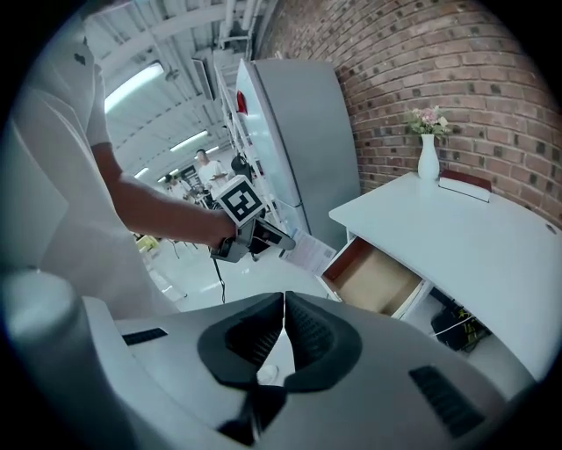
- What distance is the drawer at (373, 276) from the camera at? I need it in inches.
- 17.9 inches
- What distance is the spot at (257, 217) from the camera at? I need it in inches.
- 9.9 inches
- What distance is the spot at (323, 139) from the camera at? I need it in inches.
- 28.6 inches
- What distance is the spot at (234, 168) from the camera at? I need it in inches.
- 64.1 inches
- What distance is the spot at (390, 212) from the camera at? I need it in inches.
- 14.6 inches
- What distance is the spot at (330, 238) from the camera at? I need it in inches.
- 41.2 inches
